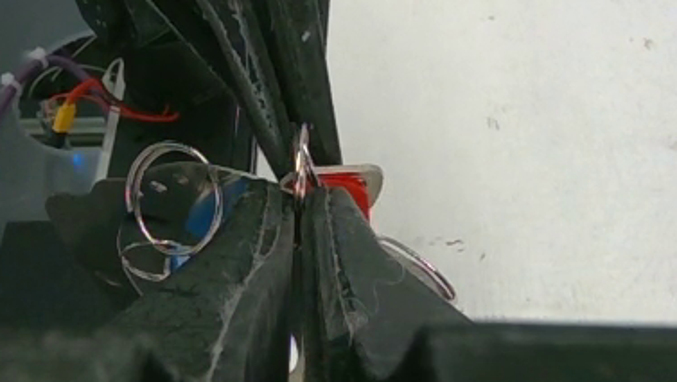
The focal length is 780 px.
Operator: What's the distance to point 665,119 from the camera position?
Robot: 18.1 inches
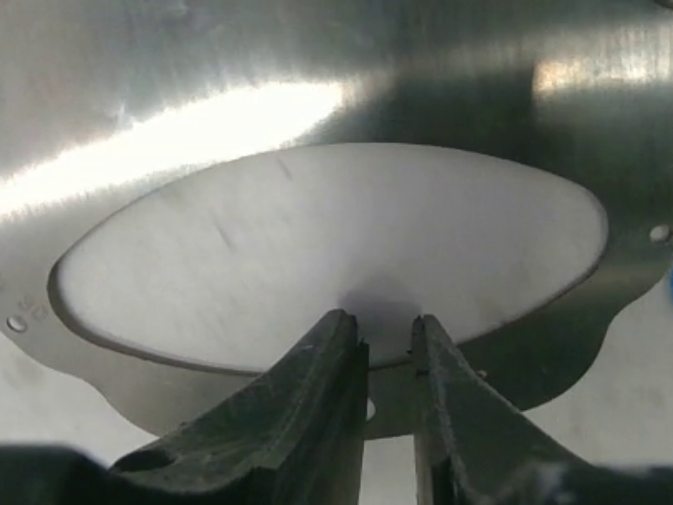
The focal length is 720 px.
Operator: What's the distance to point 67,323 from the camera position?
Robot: 6.4 inches
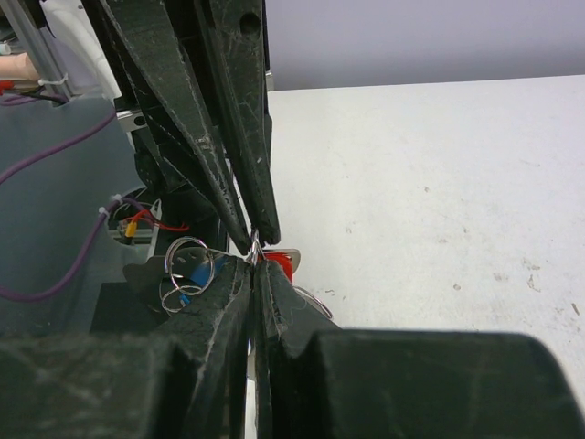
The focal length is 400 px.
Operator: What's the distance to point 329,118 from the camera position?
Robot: 23.8 inches
